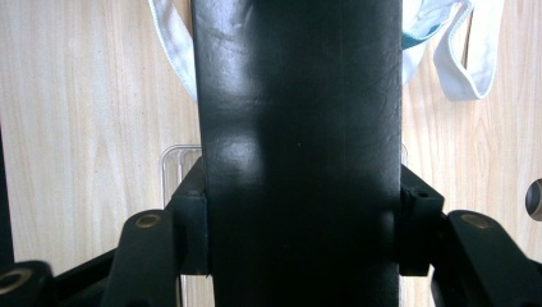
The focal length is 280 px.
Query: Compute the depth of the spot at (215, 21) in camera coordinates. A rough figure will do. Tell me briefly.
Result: 7 centimetres or so.
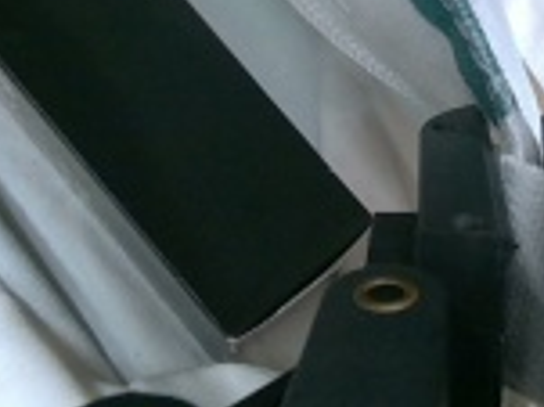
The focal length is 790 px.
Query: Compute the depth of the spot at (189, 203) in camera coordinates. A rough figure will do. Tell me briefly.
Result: 20 centimetres or so.
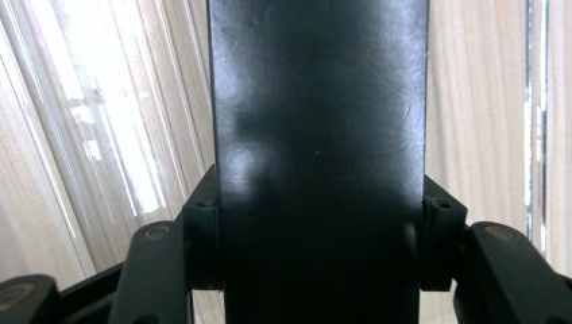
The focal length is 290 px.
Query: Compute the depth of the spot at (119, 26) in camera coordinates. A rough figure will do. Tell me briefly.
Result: 12 centimetres or so.
